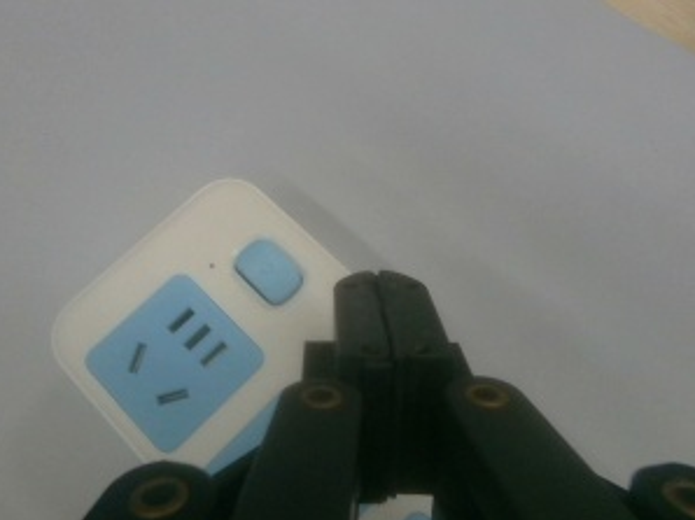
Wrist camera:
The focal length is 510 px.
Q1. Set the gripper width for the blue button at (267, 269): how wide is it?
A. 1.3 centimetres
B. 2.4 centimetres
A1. A.

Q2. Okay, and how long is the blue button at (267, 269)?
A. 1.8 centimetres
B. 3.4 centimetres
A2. A.

